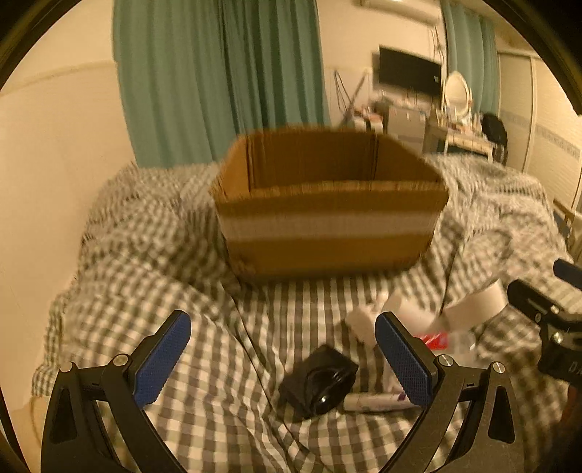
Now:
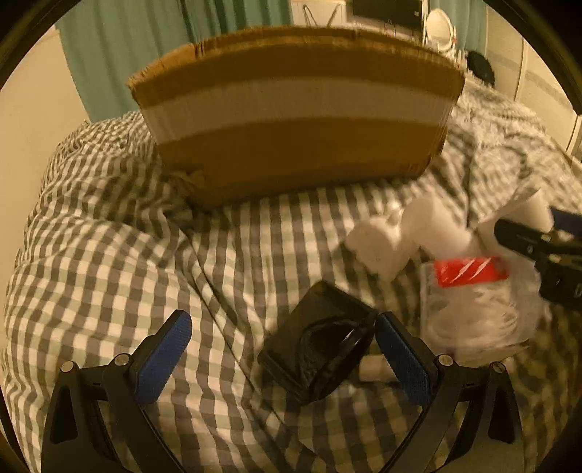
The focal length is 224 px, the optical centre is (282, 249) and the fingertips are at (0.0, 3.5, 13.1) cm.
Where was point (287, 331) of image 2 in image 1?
[299, 372]
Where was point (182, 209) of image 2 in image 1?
[234, 282]
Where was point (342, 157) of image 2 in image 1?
[350, 260]
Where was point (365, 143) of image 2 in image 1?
[367, 251]
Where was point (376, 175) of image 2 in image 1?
[375, 268]
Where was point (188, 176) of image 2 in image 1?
[245, 265]
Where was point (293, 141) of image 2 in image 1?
[318, 251]
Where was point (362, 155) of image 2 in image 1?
[365, 259]
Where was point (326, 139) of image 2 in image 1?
[340, 250]
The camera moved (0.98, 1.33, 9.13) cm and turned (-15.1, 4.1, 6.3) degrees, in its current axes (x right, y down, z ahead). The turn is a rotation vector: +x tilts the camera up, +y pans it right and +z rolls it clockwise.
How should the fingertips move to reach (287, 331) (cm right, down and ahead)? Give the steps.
Same point in image 1: (299, 372)
Lens distortion: too large to triangulate
Depth ≈ 13.1 cm
Right of the camera ≈ 0.3 cm
Down from the camera ≈ 5.0 cm
Offset = (right, down, depth) - fingertips = (0.3, 5.0, 13.1) - (0.0, 3.5, 13.1) = (0.3, 1.5, 0.0) cm
Between the fingers? maybe
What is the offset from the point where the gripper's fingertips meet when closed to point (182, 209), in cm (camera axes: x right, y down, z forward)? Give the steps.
Same point in image 1: (234, 282)
Lens distortion: too large to triangulate
Depth ≈ 18.9 cm
Right of the camera ≈ -9.2 cm
Down from the camera ≈ -3.7 cm
Offset = (right, down, depth) - fingertips = (-9.2, -3.7, 18.9) - (0.0, 3.5, 13.1) = (-9.2, -7.2, 5.8) cm
Between the fingers? no
